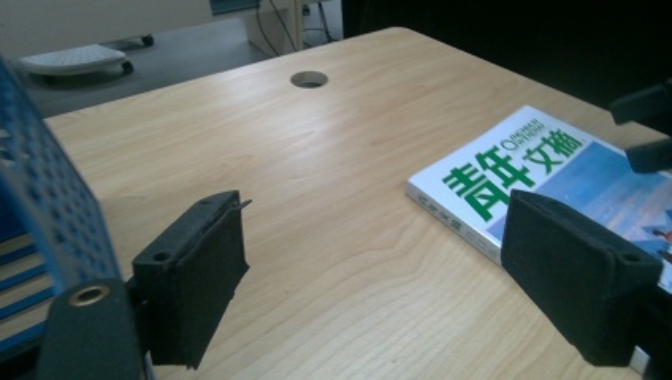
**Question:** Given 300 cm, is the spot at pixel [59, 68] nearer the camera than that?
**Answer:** Yes

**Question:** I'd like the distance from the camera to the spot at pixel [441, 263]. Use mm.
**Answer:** 247 mm

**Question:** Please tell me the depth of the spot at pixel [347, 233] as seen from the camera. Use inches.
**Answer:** 10.4 in

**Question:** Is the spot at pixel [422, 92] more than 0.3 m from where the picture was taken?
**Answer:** Yes

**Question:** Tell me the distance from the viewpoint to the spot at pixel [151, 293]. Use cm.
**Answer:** 6.2 cm

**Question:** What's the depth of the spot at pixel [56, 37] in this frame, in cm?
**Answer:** 111.5 cm

